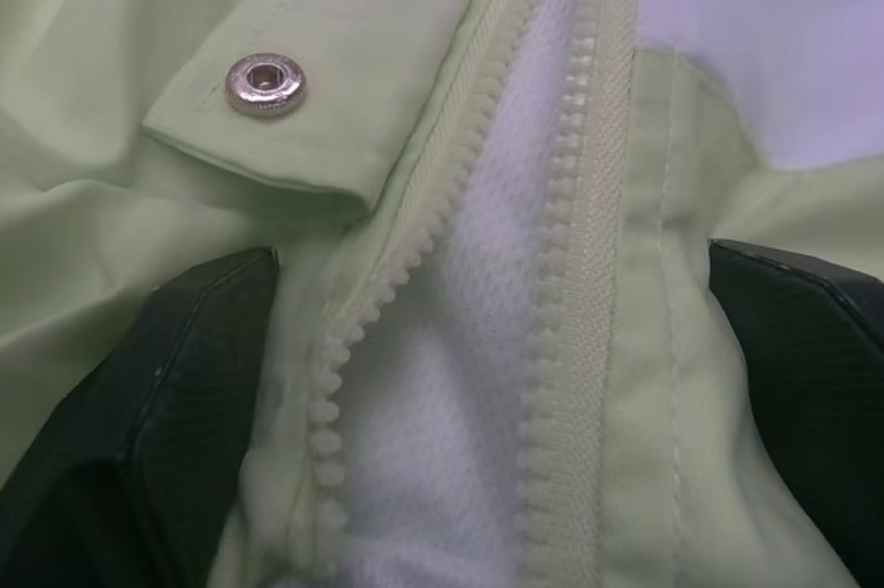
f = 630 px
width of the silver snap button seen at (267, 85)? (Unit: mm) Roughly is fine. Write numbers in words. twelve millimetres
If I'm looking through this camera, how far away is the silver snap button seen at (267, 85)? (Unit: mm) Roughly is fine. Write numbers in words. ninety-two millimetres
